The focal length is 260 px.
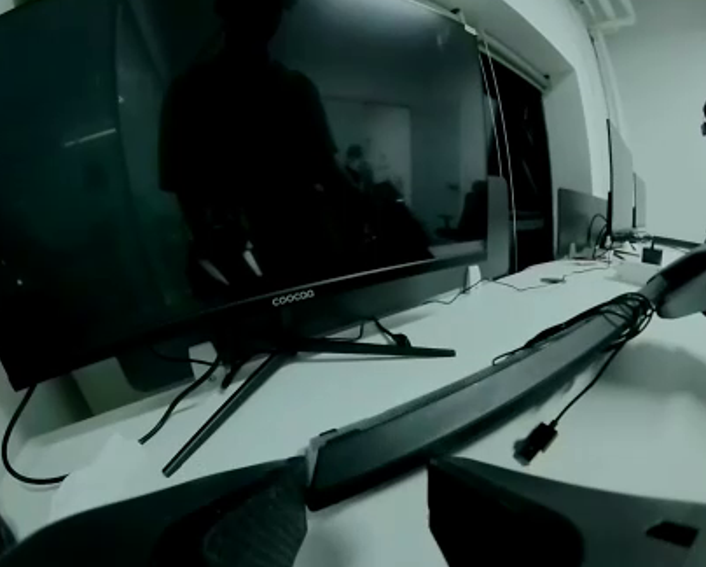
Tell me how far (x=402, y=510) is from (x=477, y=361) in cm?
20.4

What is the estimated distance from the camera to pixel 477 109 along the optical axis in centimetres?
33.1

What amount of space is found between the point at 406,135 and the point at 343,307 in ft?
0.869

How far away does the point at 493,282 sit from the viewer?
61.1 cm

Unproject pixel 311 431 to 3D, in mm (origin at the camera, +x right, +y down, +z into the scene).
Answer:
(-38, 131, 211)

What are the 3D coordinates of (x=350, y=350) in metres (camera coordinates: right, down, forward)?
(-0.004, 0.085, 0.327)

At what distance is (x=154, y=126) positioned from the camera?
0.182m

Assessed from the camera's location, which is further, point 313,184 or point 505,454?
point 313,184

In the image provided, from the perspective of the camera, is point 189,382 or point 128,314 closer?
point 128,314

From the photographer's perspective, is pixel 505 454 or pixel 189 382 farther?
pixel 189 382

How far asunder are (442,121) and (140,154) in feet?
1.073

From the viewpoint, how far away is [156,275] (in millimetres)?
204

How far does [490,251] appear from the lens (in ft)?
1.894

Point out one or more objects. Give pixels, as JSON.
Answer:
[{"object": "keyboard", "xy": [507, 392]}, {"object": "loose cable plug", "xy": [528, 448]}]

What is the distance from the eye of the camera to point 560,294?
466 mm

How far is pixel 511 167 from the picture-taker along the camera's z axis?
4.184ft

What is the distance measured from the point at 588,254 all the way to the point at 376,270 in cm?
104.5

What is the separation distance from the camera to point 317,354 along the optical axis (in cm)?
36.3
